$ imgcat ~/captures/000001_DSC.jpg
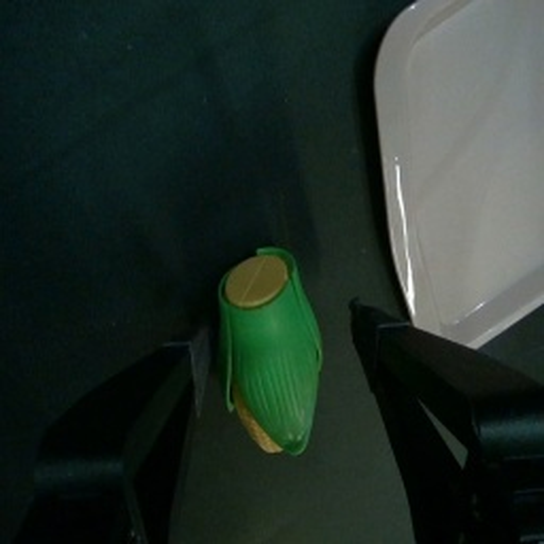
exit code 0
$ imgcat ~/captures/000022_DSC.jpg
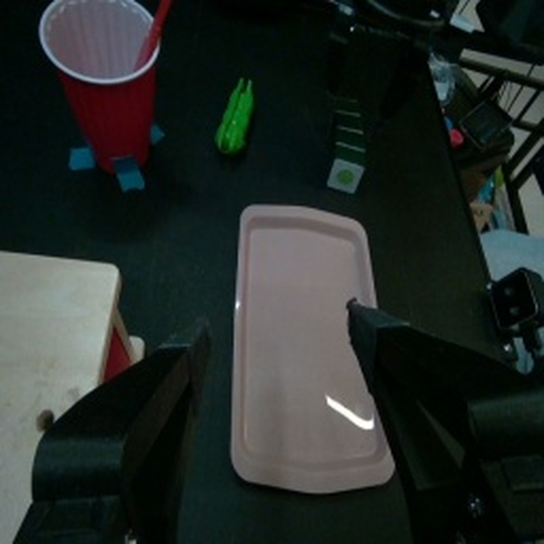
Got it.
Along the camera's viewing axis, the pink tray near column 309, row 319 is 14 inches out.
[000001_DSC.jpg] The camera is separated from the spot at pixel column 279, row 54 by 5 inches.
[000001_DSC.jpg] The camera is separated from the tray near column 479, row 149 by 7 inches.
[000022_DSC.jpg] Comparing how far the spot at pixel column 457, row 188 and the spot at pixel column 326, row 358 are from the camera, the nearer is the spot at pixel column 326, row 358.
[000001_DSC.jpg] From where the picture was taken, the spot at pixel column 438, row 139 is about 6 inches away.
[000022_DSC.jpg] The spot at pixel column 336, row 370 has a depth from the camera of 13 inches.
